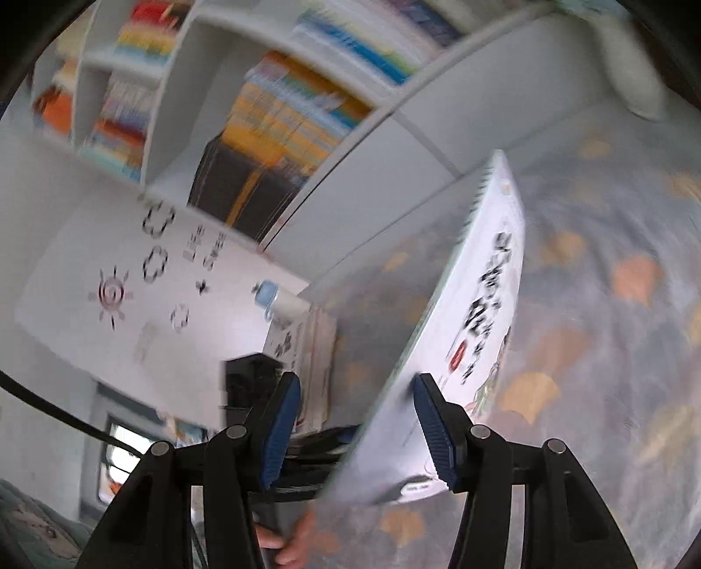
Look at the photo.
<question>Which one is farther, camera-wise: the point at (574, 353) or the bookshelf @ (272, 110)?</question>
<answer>The bookshelf @ (272, 110), I'd say.</answer>
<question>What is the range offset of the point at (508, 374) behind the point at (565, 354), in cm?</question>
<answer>3.9cm farther.</answer>
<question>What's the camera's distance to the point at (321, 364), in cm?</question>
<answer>Looks like 41.5cm.</answer>
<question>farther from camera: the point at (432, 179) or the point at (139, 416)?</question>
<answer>The point at (139, 416) is more distant.</answer>
